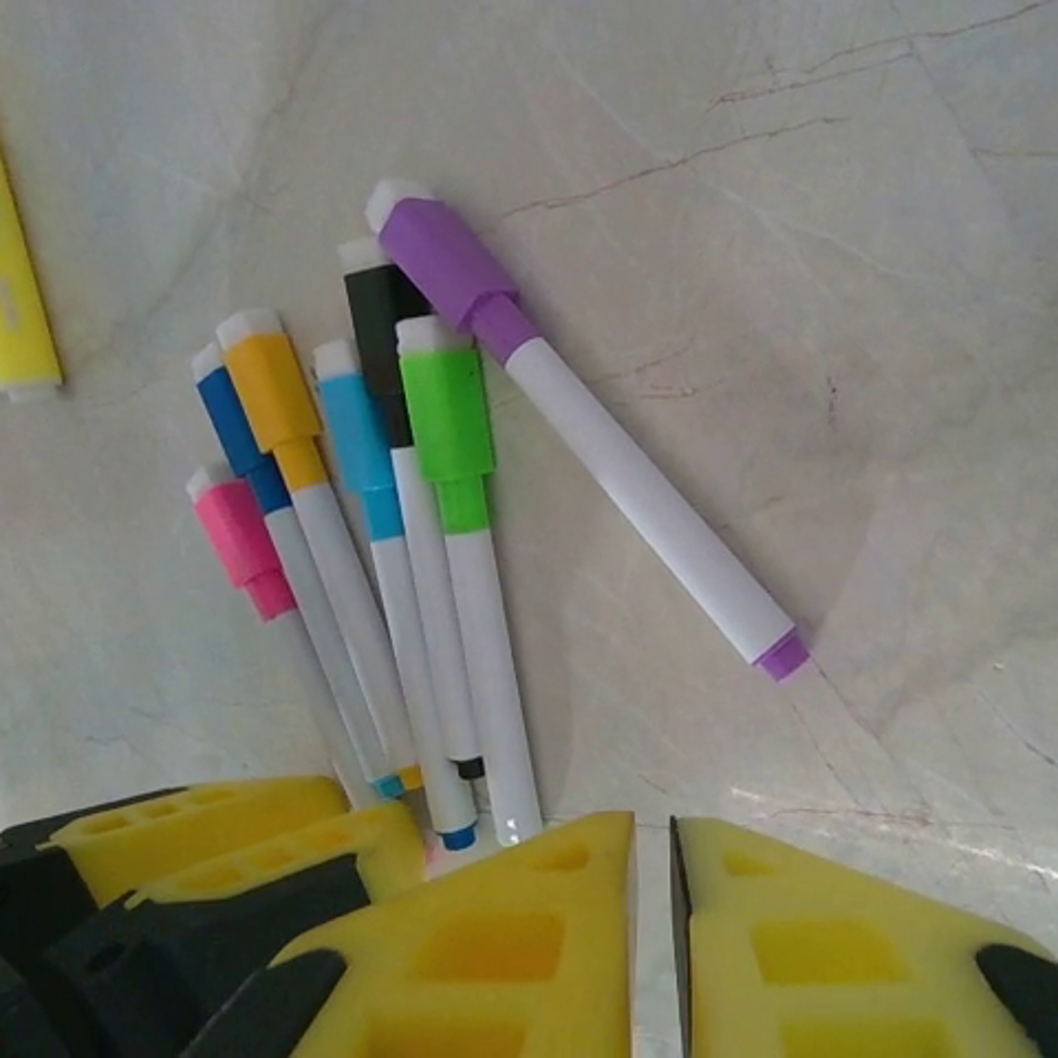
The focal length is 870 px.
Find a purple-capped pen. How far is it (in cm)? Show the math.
Pixel: (419, 230)
Edge pixels: (380, 183), (793, 671)
Size in the image = √((793 − 380)² + (671 − 183)²) = 639 px
Physical size ≈ 11.4 cm
Depth = focal length × physical size / size in the image = 870 × 11.4 / 639 = 15.5 cm
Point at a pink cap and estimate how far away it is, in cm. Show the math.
Pixel: (228, 512)
Edge pixels: (207, 469), (280, 614)
Size in the image = √((280 − 207)² + (614 − 469)²) = 162 px
Physical size ≈ 4.0 cm
Depth = focal length × physical size / size in the image = 870 × 4.0 / 162 = 21.5 cm
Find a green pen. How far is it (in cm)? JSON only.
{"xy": [444, 386], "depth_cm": 16.0}
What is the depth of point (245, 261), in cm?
19.9
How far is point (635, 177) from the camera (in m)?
0.143
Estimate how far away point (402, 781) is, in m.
0.201
